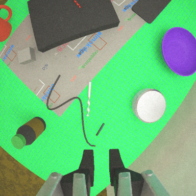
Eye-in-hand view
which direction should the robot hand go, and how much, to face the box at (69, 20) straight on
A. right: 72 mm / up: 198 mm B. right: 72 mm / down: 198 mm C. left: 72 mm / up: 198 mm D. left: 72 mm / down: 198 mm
C. left: 72 mm / up: 198 mm
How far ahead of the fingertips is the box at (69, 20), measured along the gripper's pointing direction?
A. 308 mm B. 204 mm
B. 204 mm
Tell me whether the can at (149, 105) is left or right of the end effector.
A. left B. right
B. right
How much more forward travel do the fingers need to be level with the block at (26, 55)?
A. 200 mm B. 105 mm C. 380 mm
A. 200 mm
